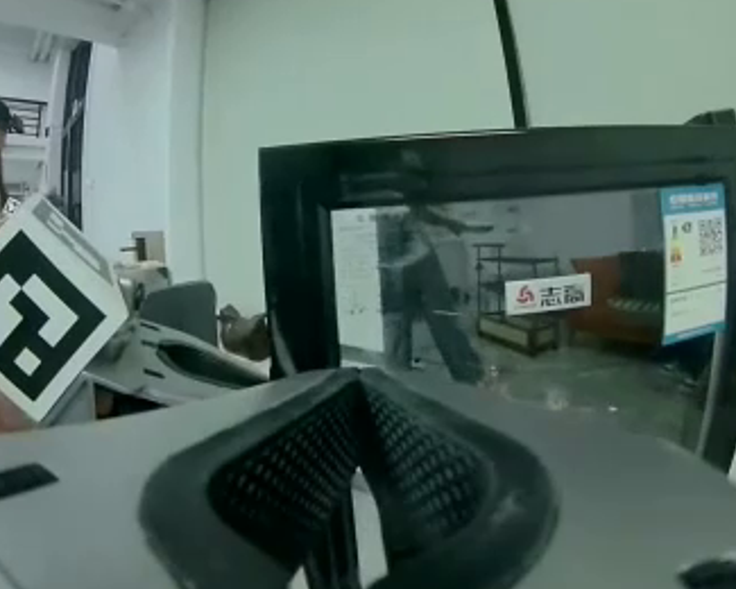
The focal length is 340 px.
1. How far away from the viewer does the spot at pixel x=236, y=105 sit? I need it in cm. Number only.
150.7
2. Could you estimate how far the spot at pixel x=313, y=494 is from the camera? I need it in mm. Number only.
98
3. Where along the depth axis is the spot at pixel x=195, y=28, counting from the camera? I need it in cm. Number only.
152.6
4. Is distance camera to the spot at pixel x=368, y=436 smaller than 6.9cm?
No
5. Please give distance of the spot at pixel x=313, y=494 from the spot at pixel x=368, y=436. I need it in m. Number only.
0.026
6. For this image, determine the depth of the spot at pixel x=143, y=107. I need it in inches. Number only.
68.8
